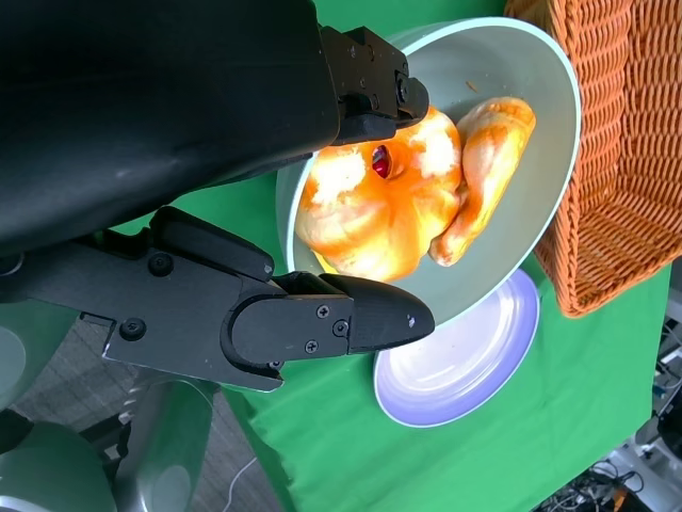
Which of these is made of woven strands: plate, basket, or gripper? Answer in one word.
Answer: Basket
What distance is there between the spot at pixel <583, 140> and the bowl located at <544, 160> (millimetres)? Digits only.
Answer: 148
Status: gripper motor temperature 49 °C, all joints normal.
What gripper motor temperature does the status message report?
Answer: The status message reports a gripper motor temperature of 49 °C.
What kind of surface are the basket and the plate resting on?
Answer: They are resting on a bright green cloth or covering.
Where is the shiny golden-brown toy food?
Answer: In the grey-green bowl
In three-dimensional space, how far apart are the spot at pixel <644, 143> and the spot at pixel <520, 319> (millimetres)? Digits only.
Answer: 209
